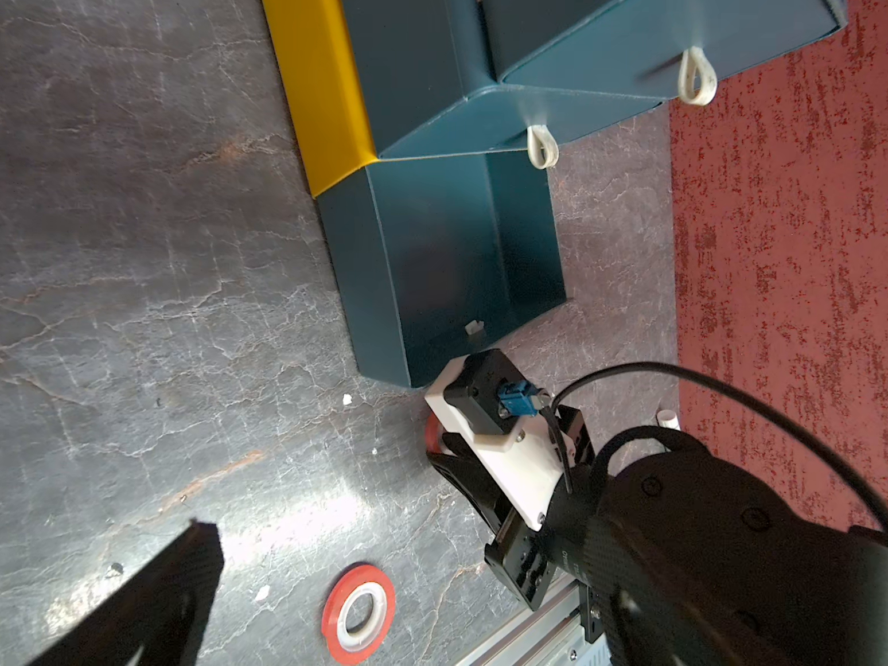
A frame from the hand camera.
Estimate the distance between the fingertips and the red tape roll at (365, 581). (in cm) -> 20.8 centimeters.
